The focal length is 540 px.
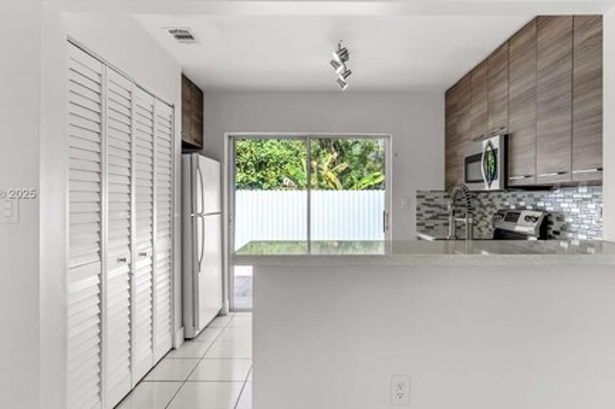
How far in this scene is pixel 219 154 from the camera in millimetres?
5602

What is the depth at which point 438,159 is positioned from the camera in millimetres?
5654

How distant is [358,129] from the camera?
18.4 ft

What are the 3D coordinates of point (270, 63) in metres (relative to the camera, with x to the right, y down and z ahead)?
(-0.30, -1.15, 4.36)

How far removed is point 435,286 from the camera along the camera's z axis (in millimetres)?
2213

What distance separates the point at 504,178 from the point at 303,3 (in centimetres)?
223

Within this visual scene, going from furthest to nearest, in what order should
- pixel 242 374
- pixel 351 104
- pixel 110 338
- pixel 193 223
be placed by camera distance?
pixel 351 104 → pixel 193 223 → pixel 242 374 → pixel 110 338

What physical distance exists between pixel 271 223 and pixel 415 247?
3.69 m

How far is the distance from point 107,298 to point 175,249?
4.65ft

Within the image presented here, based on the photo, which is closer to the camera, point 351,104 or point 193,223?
point 193,223

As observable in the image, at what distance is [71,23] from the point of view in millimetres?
2488

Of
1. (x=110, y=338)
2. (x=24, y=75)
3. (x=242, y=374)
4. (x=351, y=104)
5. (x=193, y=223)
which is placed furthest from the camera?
(x=351, y=104)

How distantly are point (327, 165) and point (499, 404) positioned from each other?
377 cm

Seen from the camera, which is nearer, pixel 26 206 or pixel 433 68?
pixel 26 206

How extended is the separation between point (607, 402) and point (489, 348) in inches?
20.4

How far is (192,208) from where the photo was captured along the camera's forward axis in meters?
4.51

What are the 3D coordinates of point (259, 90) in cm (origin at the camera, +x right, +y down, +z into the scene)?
(-49, -116, 547)

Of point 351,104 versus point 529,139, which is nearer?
point 529,139

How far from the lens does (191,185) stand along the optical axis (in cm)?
449

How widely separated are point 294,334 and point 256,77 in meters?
3.17

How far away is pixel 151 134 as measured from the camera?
3757 mm

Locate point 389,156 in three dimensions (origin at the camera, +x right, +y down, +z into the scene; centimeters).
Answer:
(87, -50, 569)

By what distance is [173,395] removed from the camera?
132 inches
